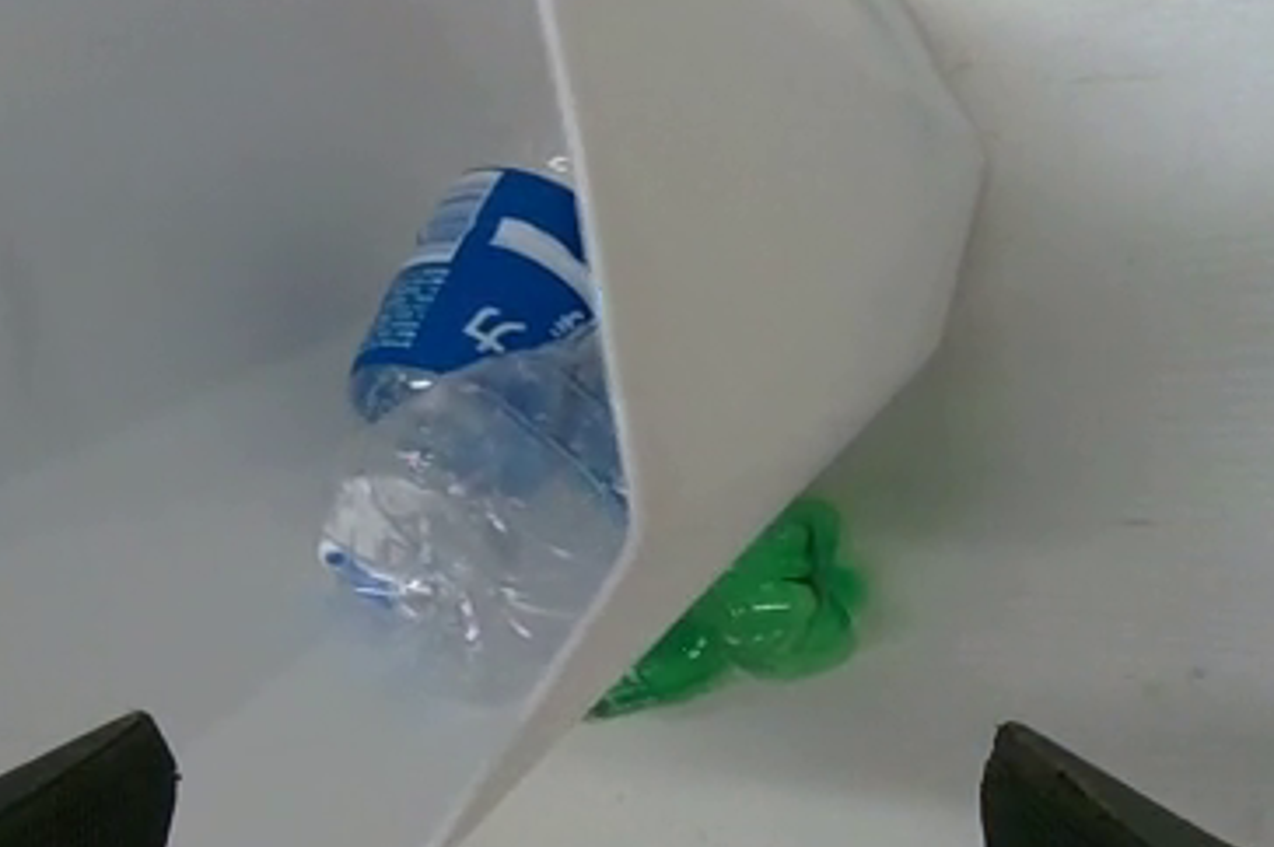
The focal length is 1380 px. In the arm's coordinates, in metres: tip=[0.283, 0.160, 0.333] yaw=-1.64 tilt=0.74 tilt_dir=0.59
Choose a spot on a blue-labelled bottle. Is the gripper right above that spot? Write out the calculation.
Blue-labelled bottle: at (474, 288)
Where the gripper would land: (1123, 352)
Offset right in the picture ≈ -0.125 m
Offset up in the picture ≈ 0.025 m
Picture right, in the arm's axes = (cos(yaw), sin(yaw)) = (cos(-1.64), sin(-1.64)) = (-0.069, -0.998)
Picture up, in the arm's axes = (-sin(yaw), cos(yaw)) = (0.998, -0.069)
Move = offset right · picture right + offset up · picture up = -0.125 · (-0.069, -0.998) + 0.025 · (0.998, -0.069) = (0.034, 0.123) m
Target = tip + move = (0.283, 0.160) + (0.034, 0.123) = (0.317, 0.283) m
Distance to move = √(0.034² + 0.123²) = 0.128 m
Lined up (within 0.02 m)? 0.128 ≥ 0.02, so no
